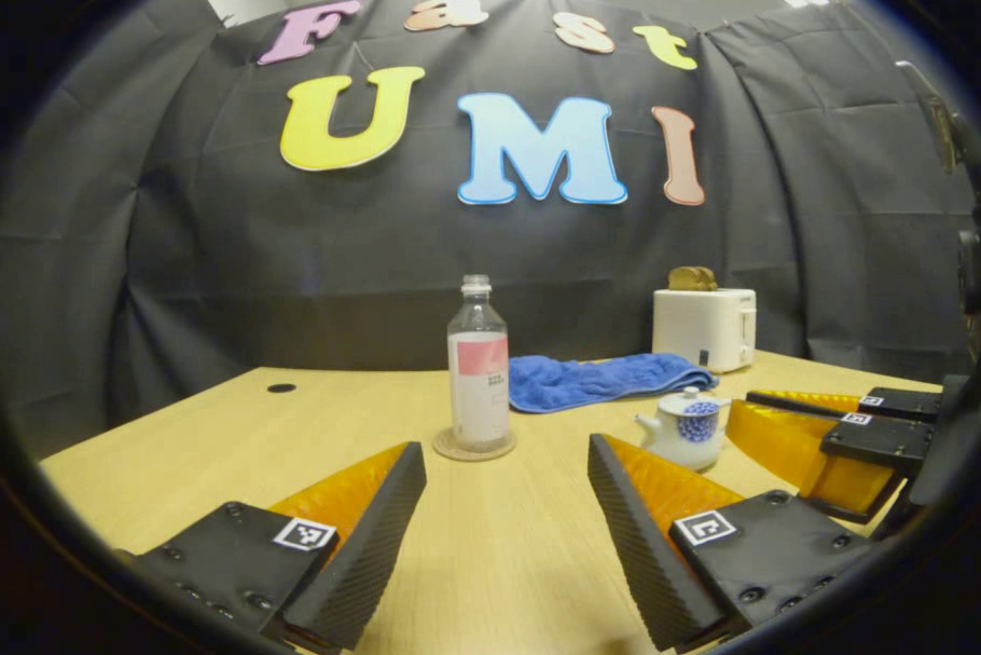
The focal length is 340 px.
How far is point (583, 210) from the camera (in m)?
0.72
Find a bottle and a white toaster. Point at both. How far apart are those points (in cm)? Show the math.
Bottle: pixel (479, 362), depth ≈ 34.2 cm
White toaster: pixel (704, 318), depth ≈ 56.1 cm
Difference across the image ≈ 41.4 cm
Depth difference = 56.1 - 34.2 = 21.9 cm
Total distance = √(difference across the image² + depth difference²) = √(41.4² + 21.9²) = 46.8 cm
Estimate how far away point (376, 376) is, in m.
0.70
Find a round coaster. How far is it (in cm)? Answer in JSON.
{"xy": [445, 446], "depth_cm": 37.4}
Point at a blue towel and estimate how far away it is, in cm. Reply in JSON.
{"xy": [556, 386], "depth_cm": 54.2}
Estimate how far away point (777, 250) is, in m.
0.74
